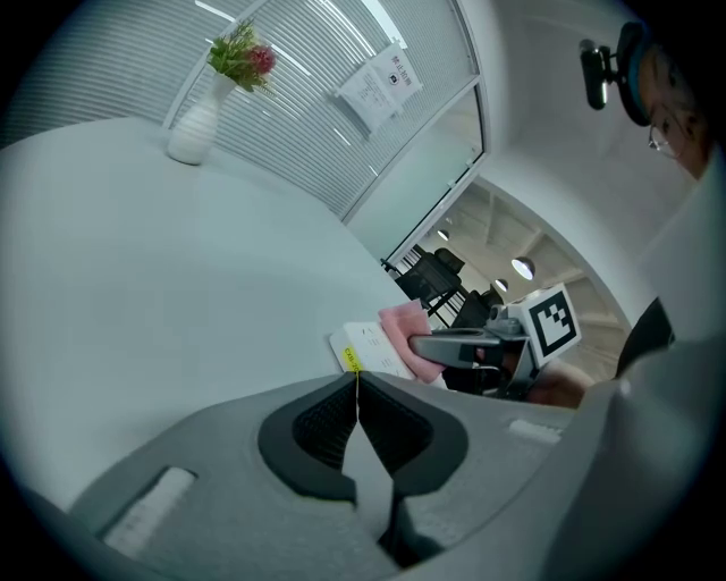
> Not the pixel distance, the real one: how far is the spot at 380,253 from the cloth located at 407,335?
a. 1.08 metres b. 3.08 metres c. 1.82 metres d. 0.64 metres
c
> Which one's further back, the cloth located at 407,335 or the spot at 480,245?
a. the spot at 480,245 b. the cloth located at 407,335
a
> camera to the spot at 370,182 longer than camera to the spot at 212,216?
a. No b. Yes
b
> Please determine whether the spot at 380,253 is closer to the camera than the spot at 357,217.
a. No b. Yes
a
